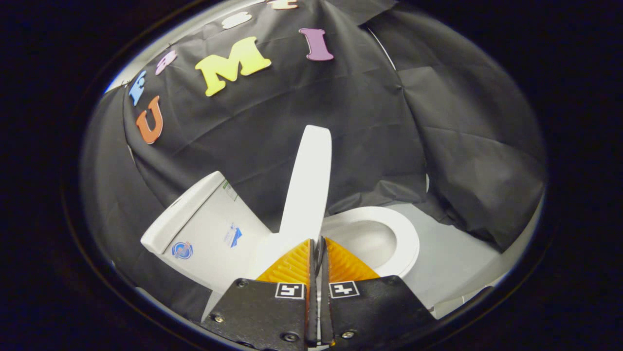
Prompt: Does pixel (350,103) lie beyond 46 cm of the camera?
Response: yes

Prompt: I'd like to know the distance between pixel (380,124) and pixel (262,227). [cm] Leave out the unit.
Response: 88.2

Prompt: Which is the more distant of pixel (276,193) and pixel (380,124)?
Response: pixel (276,193)

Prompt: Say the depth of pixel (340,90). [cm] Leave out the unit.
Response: 74.5

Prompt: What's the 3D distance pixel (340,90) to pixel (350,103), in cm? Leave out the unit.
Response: 10.5

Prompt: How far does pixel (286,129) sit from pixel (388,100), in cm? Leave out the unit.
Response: 63.6

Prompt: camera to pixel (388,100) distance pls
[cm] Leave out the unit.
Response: 74.1

